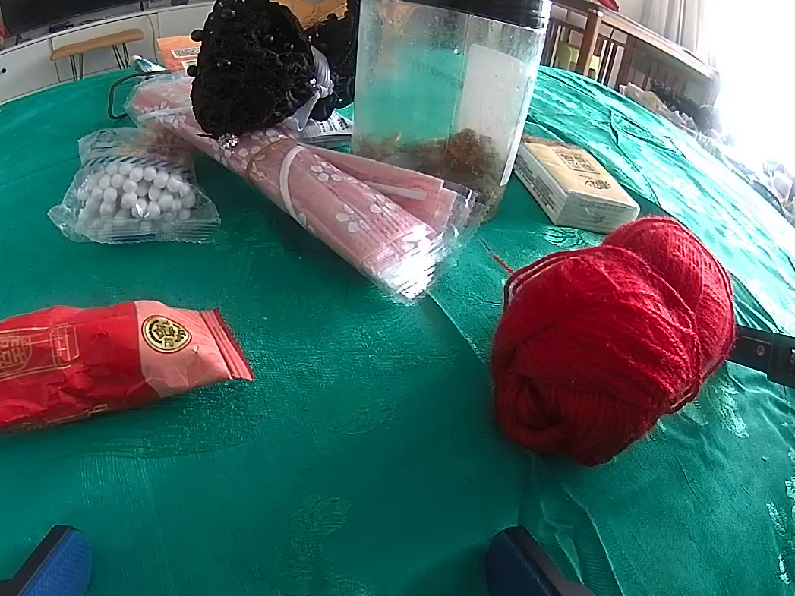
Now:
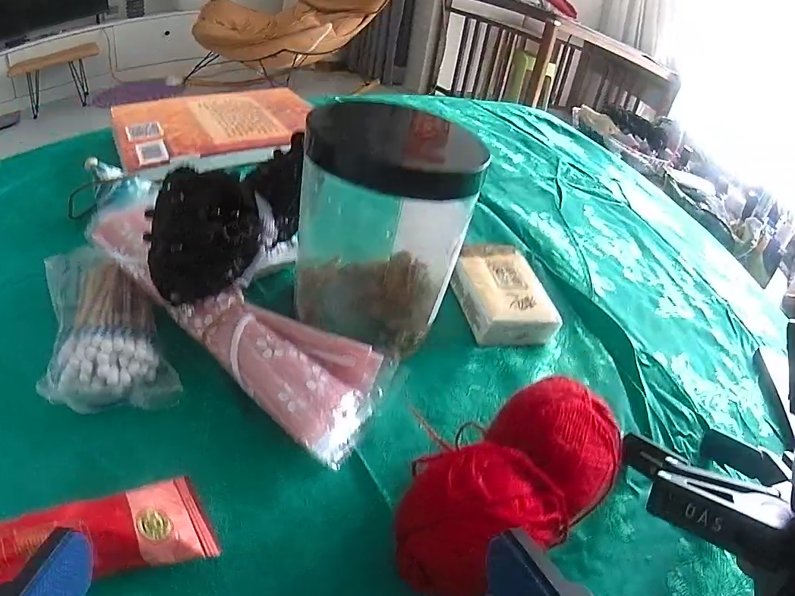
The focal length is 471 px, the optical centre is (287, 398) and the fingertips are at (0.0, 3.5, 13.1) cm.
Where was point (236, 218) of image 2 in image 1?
[290, 50]
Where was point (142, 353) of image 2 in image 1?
[176, 184]
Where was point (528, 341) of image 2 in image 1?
[605, 226]
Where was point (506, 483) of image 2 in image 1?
[632, 280]
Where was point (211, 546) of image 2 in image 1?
[241, 370]
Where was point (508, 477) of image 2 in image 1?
[632, 276]
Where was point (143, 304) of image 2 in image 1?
[183, 154]
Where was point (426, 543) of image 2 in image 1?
[540, 354]
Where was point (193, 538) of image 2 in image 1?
[216, 356]
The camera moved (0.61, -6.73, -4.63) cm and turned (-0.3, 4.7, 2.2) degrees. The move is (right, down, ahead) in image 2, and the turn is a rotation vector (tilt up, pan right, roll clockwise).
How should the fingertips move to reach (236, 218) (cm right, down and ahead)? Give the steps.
Match in image 1: (290, 50)
Lens distortion: too large to triangulate
Depth ≈ 20.7 cm
Right of the camera ≈ -2.4 cm
Down from the camera ≈ -8.4 cm
From the fingertips = (right, down, depth) - fingertips = (-2.4, -8.4, 20.7) - (0.0, 3.5, 13.1) = (-2.4, -11.9, 7.6) cm
If I closed now, would that point be between the fingertips? no
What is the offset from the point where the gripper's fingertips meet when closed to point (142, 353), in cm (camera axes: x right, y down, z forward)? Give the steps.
Match in image 1: (176, 184)
Lens distortion: too large to triangulate
Depth ≈ 22.2 cm
Right of the camera ≈ -7.1 cm
Down from the camera ≈ -2.2 cm
From the fingertips = (right, down, depth) - fingertips = (-7.1, -2.2, 22.2) - (0.0, 3.5, 13.1) = (-7.1, -5.7, 9.1) cm
If I closed now, would that point be between the fingertips? no
